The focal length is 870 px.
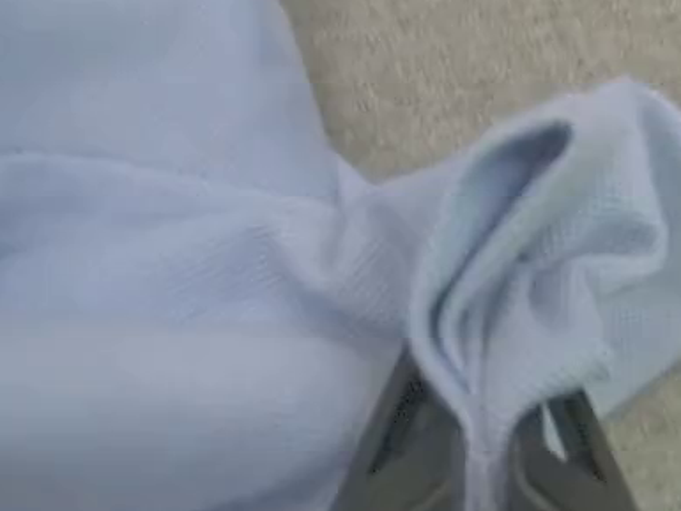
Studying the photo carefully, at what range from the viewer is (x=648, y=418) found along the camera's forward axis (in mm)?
129

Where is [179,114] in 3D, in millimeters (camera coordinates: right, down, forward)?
(-23, -21, 134)

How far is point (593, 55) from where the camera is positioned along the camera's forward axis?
0.140 metres

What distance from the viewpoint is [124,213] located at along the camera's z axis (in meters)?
0.134

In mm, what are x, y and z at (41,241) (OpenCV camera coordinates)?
(-43, -2, 134)

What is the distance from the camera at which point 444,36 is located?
0.143m

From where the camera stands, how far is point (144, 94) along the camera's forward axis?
5.39 inches

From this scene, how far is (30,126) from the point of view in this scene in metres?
0.136

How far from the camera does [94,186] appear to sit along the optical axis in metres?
0.133

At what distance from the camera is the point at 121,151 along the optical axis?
135mm

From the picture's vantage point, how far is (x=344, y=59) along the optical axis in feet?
0.476

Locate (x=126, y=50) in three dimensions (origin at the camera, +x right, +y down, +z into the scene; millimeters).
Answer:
(-32, -32, 140)
